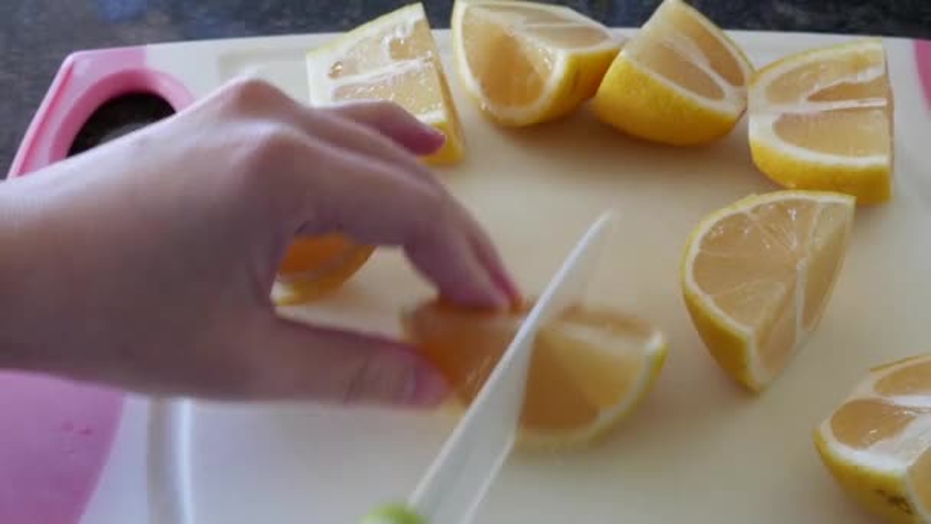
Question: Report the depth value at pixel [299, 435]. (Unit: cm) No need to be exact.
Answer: 42

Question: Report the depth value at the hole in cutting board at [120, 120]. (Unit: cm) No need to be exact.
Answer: 52

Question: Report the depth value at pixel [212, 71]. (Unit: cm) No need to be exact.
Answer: 52

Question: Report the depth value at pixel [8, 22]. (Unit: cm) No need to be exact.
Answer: 58

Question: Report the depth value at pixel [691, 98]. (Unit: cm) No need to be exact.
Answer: 47

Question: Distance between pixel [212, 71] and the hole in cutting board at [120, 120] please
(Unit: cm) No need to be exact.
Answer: 4

